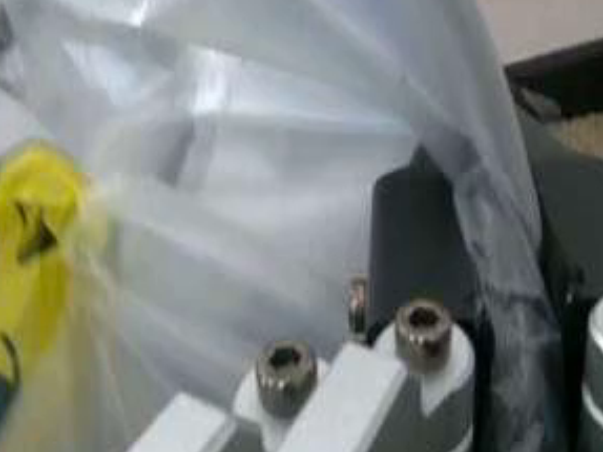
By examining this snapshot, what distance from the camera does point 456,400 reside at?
8.5 cm

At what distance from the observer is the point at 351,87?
13.5cm

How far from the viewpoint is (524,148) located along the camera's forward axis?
0.109 meters

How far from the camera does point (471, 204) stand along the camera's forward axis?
10.2cm

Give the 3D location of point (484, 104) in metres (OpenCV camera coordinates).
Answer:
(0.030, -0.015, 0.107)

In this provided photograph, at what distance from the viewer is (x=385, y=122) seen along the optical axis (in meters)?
0.133

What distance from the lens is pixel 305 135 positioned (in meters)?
0.144

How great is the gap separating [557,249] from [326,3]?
0.058 metres

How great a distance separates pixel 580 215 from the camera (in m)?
0.099

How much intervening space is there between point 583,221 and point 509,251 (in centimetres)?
1.2

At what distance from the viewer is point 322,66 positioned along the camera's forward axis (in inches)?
5.43

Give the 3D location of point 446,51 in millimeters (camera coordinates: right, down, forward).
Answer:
(24, -22, 111)

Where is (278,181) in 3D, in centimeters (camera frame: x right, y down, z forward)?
(-0.5, -0.7, 15.0)

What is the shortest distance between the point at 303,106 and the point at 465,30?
0.042 m

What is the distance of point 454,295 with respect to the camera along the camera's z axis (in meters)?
0.092
